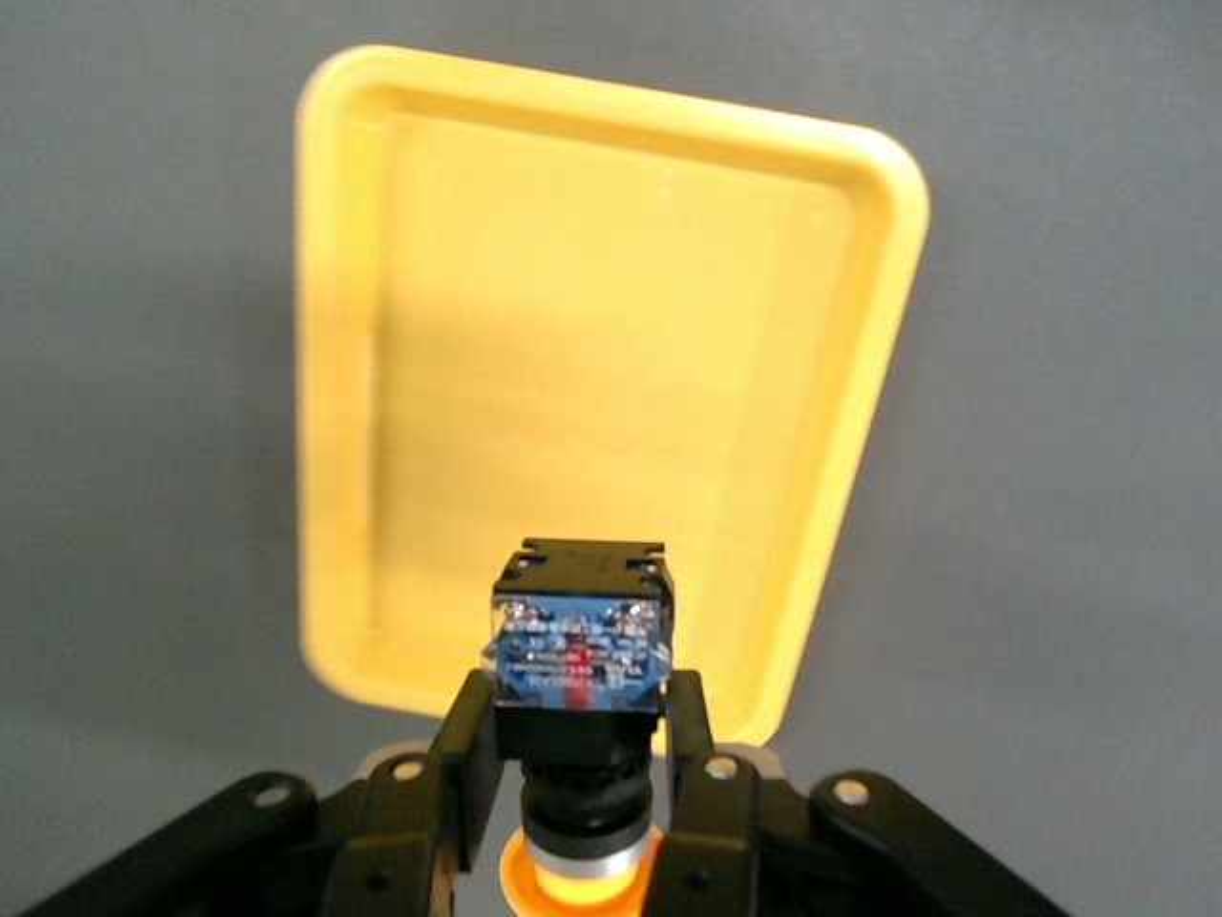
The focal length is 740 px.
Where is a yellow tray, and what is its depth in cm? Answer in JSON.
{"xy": [600, 310], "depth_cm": 35.5}
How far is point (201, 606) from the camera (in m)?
0.437
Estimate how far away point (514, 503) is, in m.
0.395
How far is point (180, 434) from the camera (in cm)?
39.7
